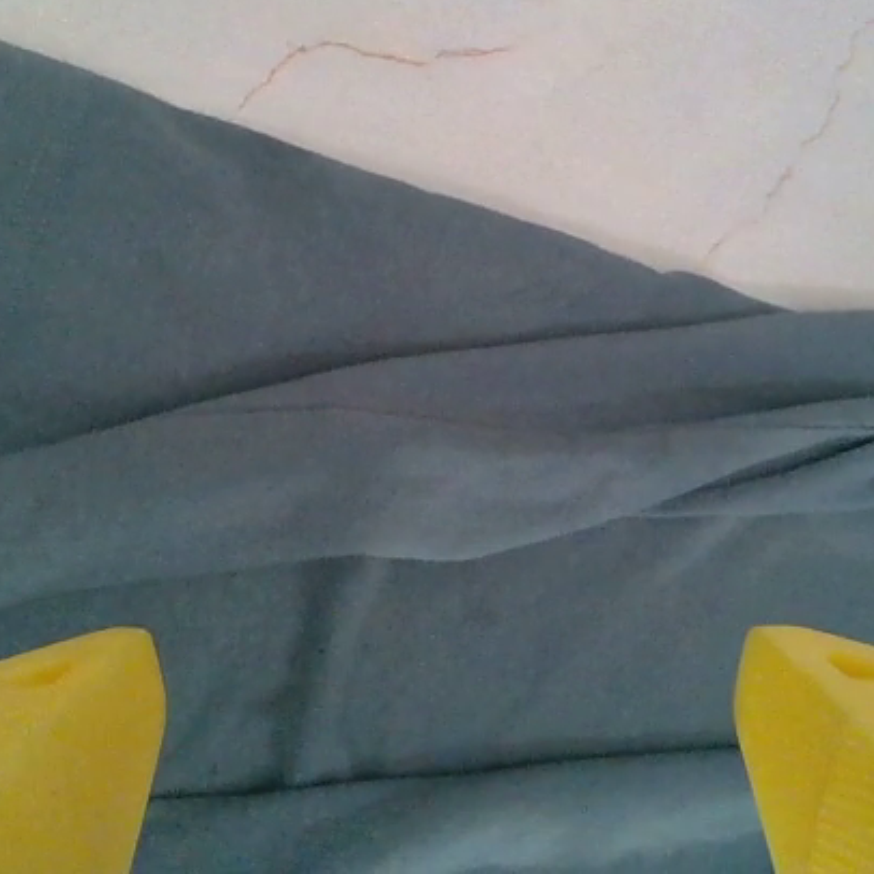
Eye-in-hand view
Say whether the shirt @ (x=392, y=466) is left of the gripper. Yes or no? Yes
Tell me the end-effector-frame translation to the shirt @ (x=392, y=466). Left 1.4 cm, down 5.4 cm and forward 12.5 cm
